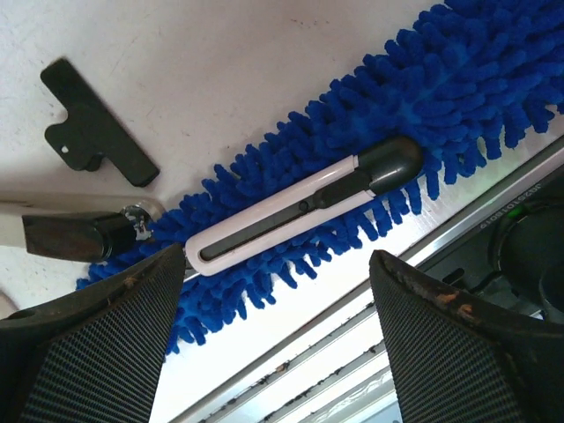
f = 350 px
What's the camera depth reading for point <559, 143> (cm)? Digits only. 21.6
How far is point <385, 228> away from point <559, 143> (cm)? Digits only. 12.2
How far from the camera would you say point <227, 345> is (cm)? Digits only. 27.7
